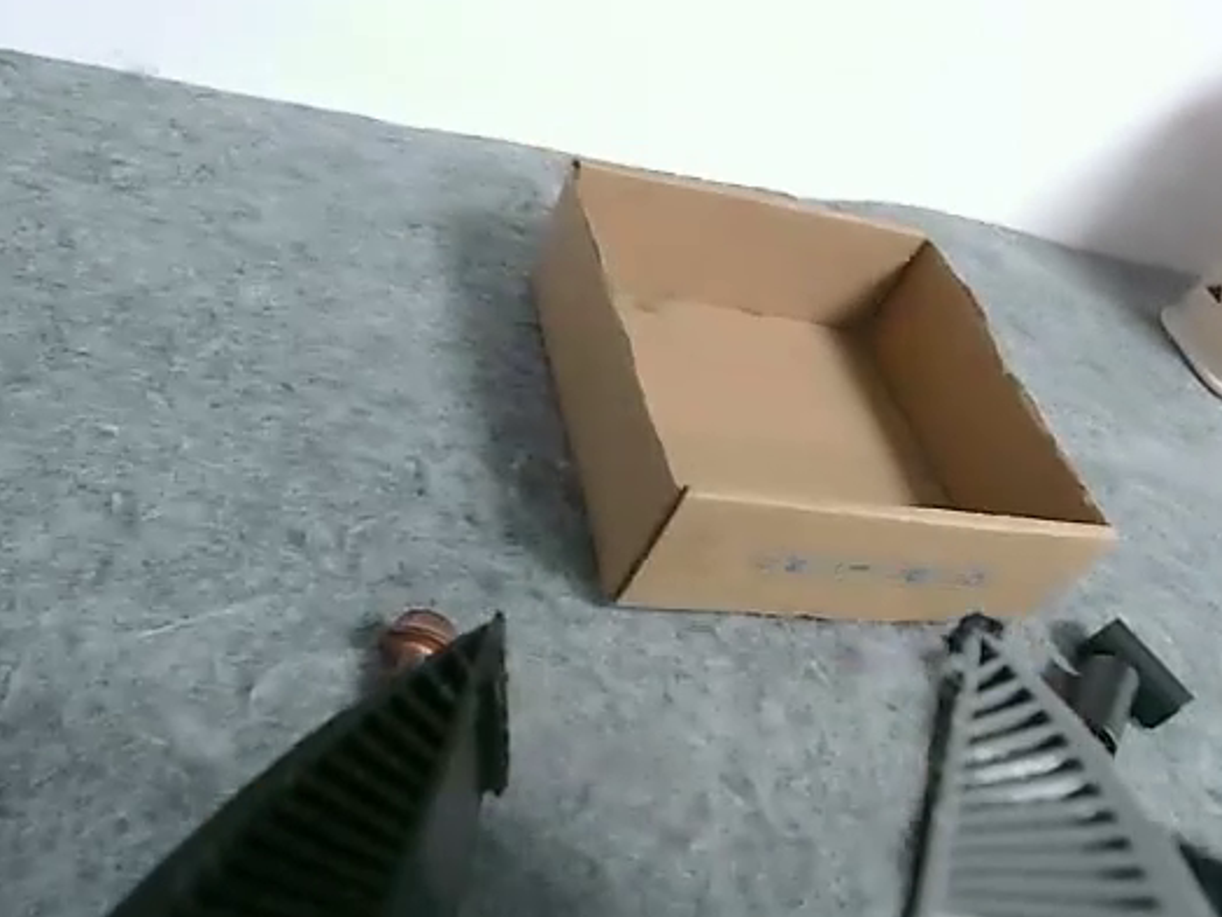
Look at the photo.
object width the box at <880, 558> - 16.4cm
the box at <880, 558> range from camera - 29.9cm
